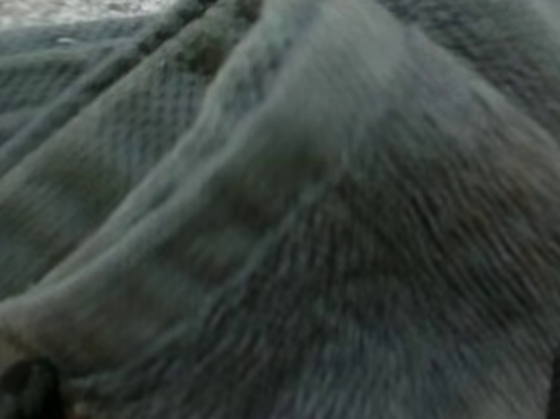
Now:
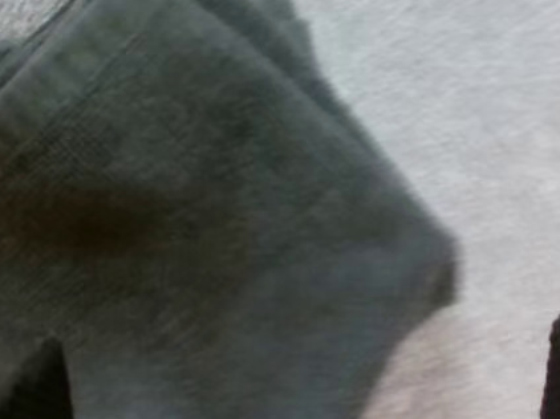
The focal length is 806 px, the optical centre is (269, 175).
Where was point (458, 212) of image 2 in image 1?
out of view
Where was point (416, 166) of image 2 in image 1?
out of view
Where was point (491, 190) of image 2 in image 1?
out of view
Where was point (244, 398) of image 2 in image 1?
out of view
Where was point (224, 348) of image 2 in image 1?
out of view
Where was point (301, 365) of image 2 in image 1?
out of view
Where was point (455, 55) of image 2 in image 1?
out of view
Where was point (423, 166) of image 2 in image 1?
out of view
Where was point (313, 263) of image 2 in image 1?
out of view
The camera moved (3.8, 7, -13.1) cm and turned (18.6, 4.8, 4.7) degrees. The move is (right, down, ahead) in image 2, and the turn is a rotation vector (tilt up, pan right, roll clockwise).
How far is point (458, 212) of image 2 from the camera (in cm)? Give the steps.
In image 1: out of view, so can't triangulate
Depth ≈ 30.2 cm
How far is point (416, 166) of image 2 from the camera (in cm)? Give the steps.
In image 1: out of view, so can't triangulate
Depth ≈ 30.1 cm
